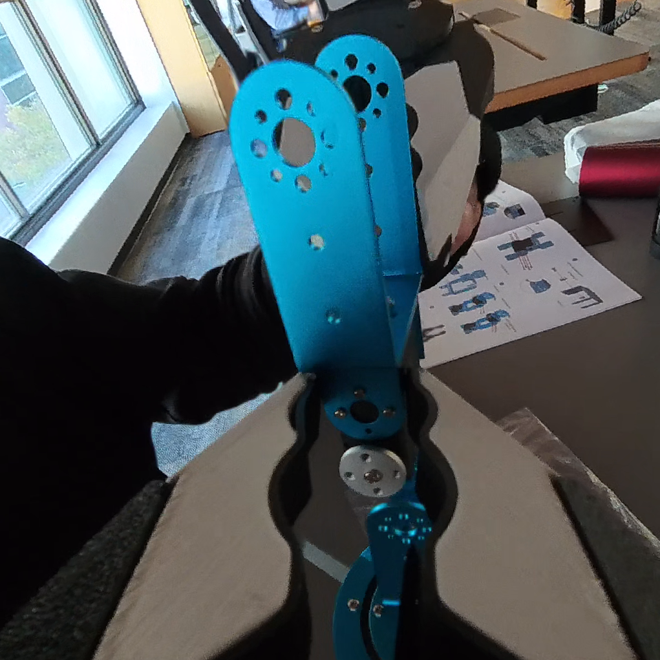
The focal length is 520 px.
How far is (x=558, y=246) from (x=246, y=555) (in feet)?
2.10

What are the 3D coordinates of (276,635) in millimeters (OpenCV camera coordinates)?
(-7, 41, 63)

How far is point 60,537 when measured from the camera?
1.248ft

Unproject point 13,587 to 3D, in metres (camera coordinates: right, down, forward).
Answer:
(-0.213, 0.178, 0.342)

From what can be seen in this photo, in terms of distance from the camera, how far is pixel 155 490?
90mm

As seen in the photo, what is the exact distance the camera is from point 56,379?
412mm

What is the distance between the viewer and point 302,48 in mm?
251

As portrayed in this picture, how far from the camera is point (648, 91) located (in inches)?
124.52

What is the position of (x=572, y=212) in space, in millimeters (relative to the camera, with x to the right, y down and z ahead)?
(317, -142, 695)

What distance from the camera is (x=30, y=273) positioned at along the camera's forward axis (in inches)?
16.92

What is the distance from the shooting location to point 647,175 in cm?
65.3

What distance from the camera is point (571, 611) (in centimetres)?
6.2

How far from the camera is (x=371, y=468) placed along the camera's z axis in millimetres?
143
